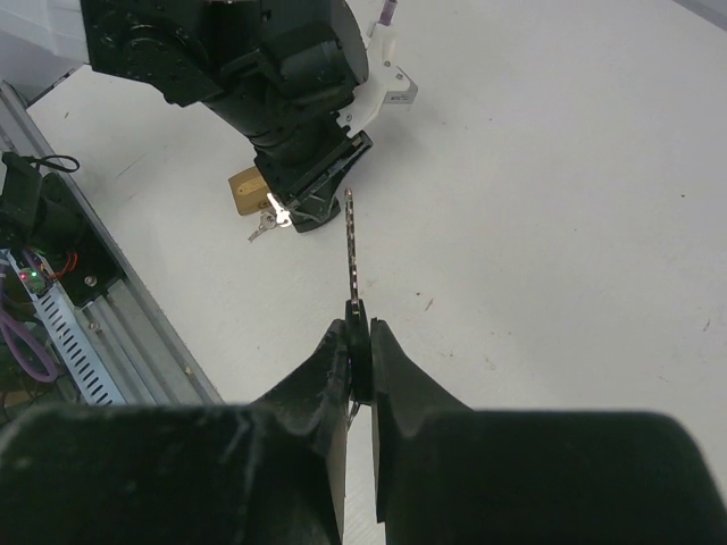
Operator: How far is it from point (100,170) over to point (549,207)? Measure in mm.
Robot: around 570 mm
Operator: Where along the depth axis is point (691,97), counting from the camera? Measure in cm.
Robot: around 49 cm
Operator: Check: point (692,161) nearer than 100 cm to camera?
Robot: yes
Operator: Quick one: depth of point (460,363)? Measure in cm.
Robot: around 45 cm
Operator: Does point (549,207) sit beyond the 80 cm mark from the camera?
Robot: no
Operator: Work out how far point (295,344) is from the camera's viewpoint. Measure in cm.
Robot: around 48 cm
